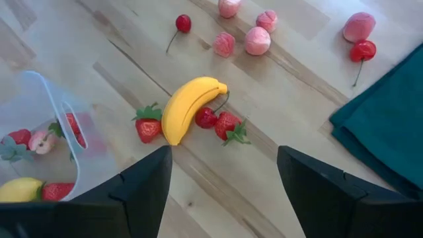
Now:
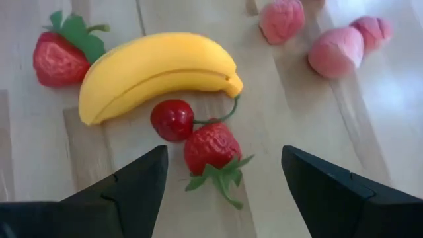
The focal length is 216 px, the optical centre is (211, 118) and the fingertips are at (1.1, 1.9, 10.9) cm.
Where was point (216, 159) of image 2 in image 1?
[229, 128]
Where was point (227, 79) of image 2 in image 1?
[218, 87]
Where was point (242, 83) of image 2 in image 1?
[225, 84]
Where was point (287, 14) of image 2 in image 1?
[224, 43]
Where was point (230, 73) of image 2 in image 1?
[218, 84]
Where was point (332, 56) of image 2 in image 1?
[255, 47]
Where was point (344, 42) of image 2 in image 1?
[255, 38]
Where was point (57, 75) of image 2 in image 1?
[152, 133]
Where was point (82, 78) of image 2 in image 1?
[161, 128]
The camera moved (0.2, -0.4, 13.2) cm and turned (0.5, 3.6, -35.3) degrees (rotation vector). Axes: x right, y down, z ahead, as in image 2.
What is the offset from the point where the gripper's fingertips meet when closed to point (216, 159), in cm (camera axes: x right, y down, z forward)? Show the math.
Same point in image 1: (229, 128)
Lens distortion: small
With the camera's turn undone = (229, 128) rotated by (-0.5, -3.6, 35.3) degrees = (207, 134)
Parallax in y = 134 − 159 = -25 px
Pixels from centre = 134 − 118 = 16 px
Depth = (focal length × move down − pixels from centre × move ahead) / parallax = (216 × (-0.4) − 16 × 13.2) / (-25) = (-86.4 − 211.2) / (-25) = -297.6 / (-25) = 11.9 cm
Right of the camera = (x − centre x) × depth / focal length = (216 − 211) × 11.9 / 216 = 0.3 cm
Down from the camera = (y − centre y) × depth / focal length = (159 − 118) × 11.9 / 216 = 2.3 cm
From the fingertips = (right, down, depth) − fingertips = (0.3, 2.3, 11.9) − (1.1, 1.9, 10.9) = (-0.8, 0.4, 1.0) cm
If I closed now, would that point be between the fingertips? maybe
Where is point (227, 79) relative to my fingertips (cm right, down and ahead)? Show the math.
Same point in image 1: (218, 87)
Lens distortion: small
With the camera's turn undone = (218, 87) rotated by (-0.5, -3.6, 35.3) degrees = (221, 95)
Parallax in y = 95 − 79 = 16 px
Pixels from centre = 95 − 118 = -23 px
Depth = (focal length × move down − pixels from centre × move ahead) / parallax = (216 × (-0.4) − (-23) × 13.2) / 16 = (-86.4 − (-303.6)) / 16 = 217.2 / 16 = 13.6 cm
Right of the camera = (x − centre x) × depth / focal length = (227 − 211) × 13.6 / 216 = 1.0 cm
Down from the camera = (y − centre y) × depth / focal length = (79 − 118) × 13.6 / 216 = -2.5 cm
From the fingertips = (right, down, depth) − fingertips = (1.0, -2.5, 13.6) − (1.1, 1.9, 10.9) = (-0.1, -4.4, 2.7) cm
If I closed now, would that point be between the fingertips? no
